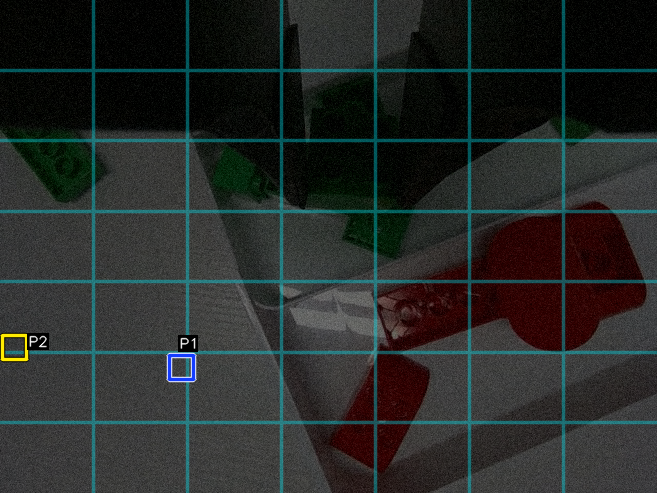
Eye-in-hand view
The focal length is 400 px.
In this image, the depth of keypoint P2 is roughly 25 centimetres.
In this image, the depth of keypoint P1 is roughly 24 centimetres.
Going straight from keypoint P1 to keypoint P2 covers 11 centimetres.
